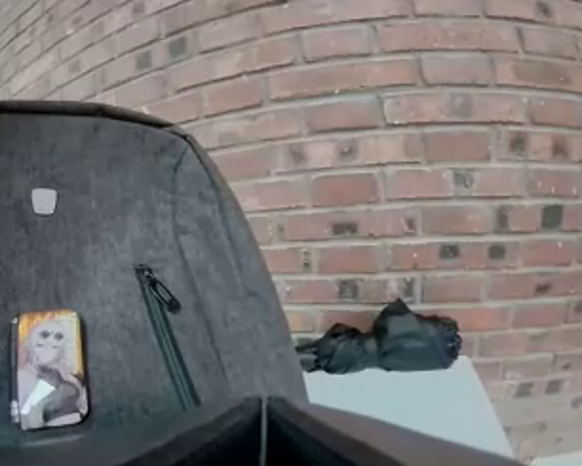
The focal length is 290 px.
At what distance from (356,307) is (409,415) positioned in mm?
205

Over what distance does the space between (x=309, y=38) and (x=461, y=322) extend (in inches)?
21.47

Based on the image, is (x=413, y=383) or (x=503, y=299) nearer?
(x=413, y=383)

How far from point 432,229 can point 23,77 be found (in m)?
1.027

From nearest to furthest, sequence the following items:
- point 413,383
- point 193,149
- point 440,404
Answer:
point 193,149 → point 440,404 → point 413,383

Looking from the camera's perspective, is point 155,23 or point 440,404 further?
point 155,23

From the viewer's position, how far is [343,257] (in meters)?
0.486

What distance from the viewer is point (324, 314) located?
20.17 inches

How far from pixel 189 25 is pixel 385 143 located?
1.333 ft

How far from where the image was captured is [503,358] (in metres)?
0.462

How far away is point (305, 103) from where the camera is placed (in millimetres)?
449

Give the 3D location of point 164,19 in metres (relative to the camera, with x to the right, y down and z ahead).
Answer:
(-0.230, -0.413, 0.454)

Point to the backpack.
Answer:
(33, 269)

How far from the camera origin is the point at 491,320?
0.455 metres

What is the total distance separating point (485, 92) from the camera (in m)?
0.391

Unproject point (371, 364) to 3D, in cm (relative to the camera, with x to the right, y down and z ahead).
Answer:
(13.2, 20.8, 42.7)

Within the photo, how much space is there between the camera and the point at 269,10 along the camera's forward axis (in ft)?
1.391

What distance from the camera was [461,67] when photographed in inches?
15.40
